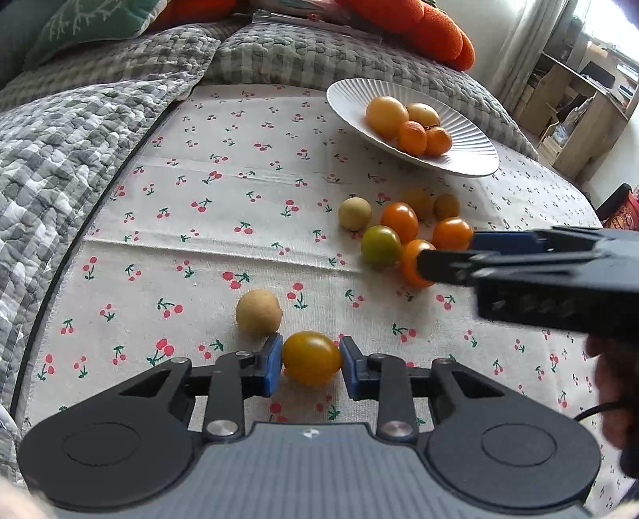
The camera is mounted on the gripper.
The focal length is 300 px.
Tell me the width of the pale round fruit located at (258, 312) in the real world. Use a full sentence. A grasp on the pale round fruit located at (258, 312) requires a jaw opening of about 26 millimetres.
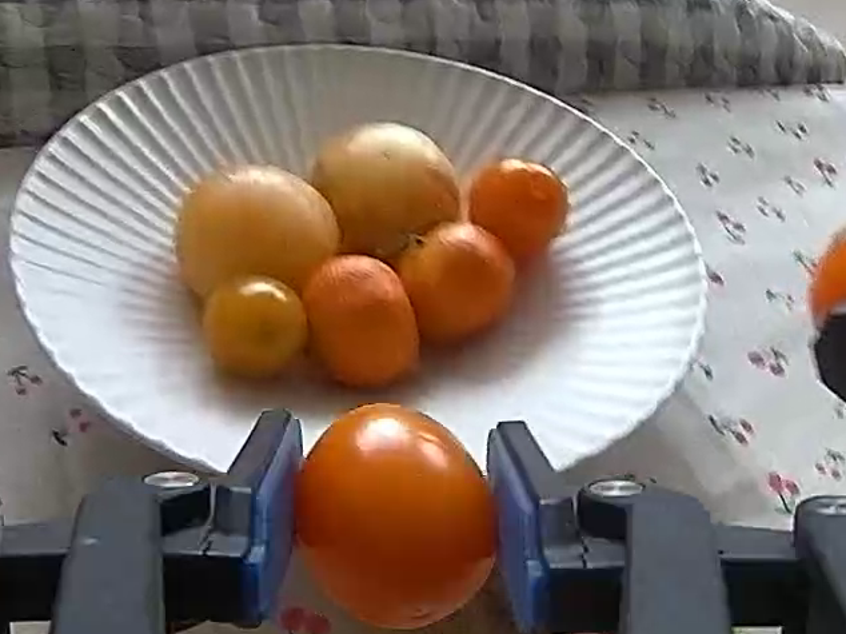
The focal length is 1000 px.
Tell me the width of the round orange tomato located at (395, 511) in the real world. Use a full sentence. A grasp on the round orange tomato located at (395, 511) requires a jaw opening of about 29 millimetres.
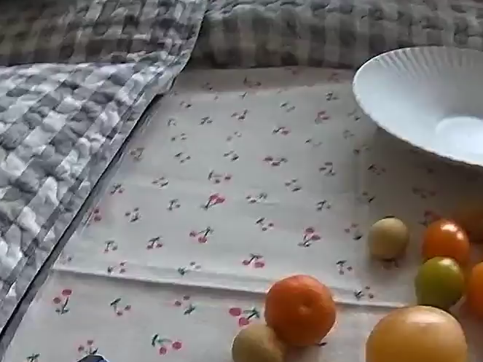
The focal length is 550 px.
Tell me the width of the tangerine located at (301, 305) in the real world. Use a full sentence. A grasp on the tangerine located at (301, 305) requires a jaw opening of about 39 millimetres.
